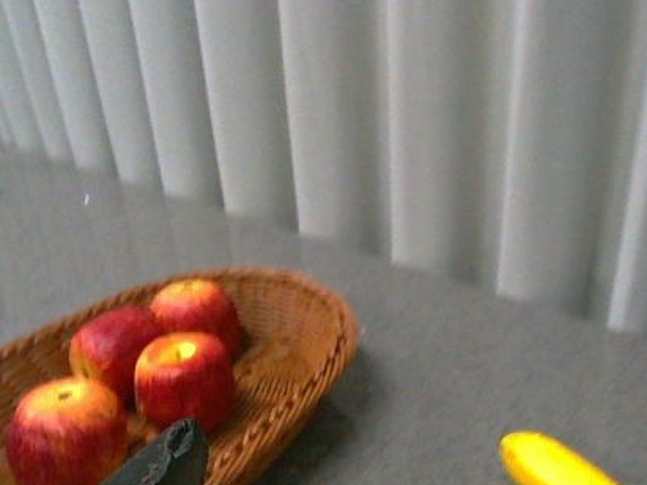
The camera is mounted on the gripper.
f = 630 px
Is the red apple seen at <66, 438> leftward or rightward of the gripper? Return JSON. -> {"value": "left"}
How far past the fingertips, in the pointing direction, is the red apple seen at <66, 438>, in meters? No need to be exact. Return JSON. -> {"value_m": 0.20}
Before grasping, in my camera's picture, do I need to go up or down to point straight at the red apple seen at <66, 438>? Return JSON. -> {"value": "down"}
